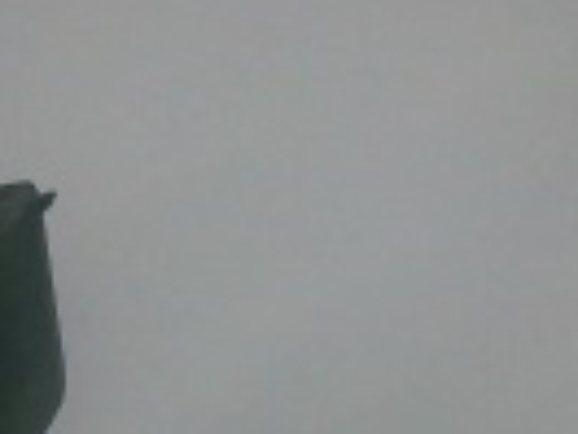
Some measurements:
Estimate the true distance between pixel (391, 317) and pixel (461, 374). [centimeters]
About 2.7 cm, straight-line.
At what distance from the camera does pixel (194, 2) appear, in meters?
About 0.392 m from the camera.
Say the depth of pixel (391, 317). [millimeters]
Its depth is about 274 mm.
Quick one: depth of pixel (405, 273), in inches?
I'd estimate 11.3 in.
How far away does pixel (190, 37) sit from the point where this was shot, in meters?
0.373 m from the camera.
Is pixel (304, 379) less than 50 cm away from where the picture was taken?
yep
